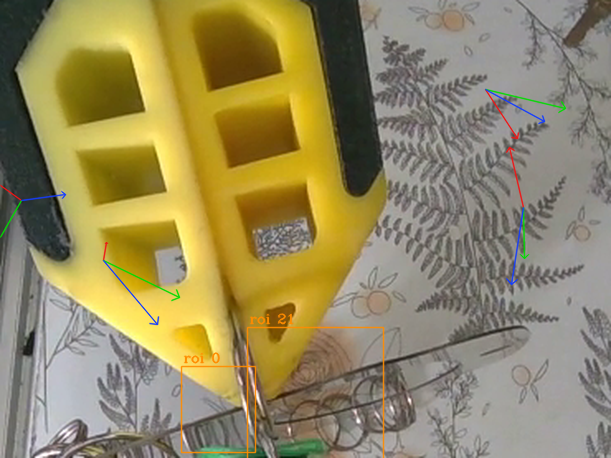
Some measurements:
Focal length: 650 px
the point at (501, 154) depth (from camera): 31.0 cm
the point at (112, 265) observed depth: 9.1 cm
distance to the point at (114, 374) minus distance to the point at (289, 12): 17.7 cm
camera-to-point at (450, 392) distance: 26.7 cm
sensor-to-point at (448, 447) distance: 25.9 cm
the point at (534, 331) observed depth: 27.9 cm
